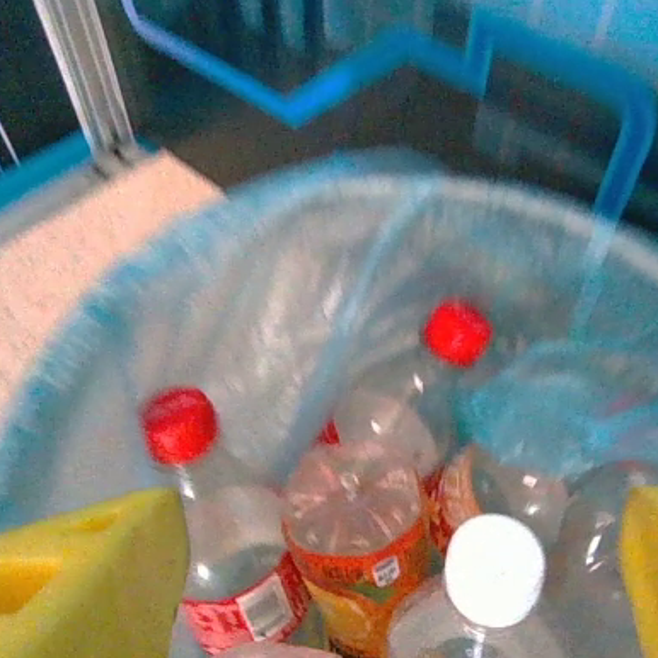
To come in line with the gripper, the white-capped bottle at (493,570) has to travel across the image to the left.
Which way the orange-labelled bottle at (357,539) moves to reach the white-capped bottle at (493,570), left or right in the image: right.
